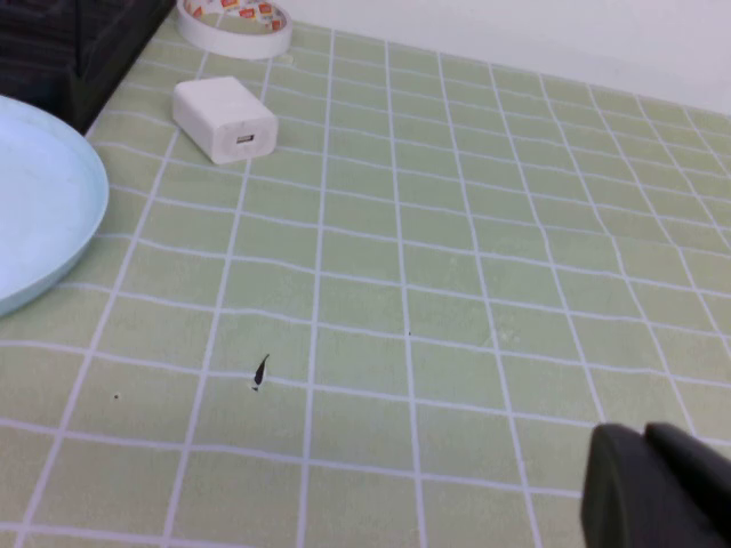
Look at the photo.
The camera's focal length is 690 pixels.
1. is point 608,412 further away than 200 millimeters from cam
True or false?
true
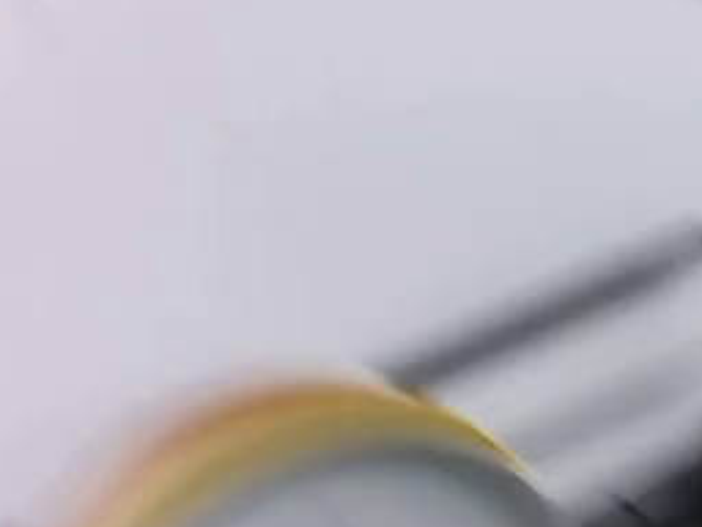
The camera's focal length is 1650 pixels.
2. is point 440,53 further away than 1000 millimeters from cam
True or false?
false
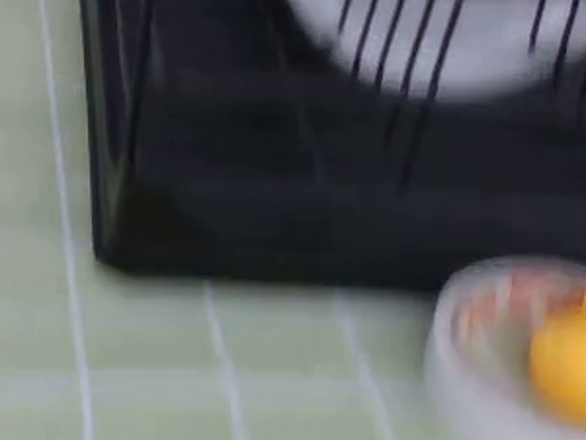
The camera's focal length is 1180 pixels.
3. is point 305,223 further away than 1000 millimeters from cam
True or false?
false
